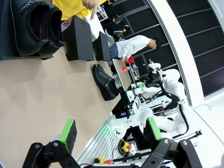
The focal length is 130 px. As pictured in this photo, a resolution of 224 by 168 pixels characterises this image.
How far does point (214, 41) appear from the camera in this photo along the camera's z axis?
132.25 inches

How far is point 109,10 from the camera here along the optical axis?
4382 mm

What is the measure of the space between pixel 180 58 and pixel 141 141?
3.02 meters

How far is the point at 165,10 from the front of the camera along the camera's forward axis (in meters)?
3.65

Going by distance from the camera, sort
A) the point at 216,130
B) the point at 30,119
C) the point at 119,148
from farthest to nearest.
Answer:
the point at 216,130 → the point at 119,148 → the point at 30,119

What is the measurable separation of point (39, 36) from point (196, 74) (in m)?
4.71

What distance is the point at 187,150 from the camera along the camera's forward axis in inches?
3.32

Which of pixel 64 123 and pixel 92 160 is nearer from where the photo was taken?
pixel 64 123

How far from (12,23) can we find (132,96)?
2191mm

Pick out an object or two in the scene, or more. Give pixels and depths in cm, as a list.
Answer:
- brown shoes (33, 24): 27.7 cm

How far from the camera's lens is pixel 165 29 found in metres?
3.87

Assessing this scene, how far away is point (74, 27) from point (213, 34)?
16.582ft

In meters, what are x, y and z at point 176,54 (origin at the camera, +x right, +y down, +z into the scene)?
(2.220, -1.081, 3.877)

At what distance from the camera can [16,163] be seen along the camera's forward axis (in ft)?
0.65

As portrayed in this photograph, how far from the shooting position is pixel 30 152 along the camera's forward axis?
81mm

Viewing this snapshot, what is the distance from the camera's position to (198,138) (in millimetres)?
2270

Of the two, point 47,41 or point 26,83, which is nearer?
point 47,41

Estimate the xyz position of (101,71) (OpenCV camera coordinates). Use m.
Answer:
(-0.070, -0.103, 0.883)
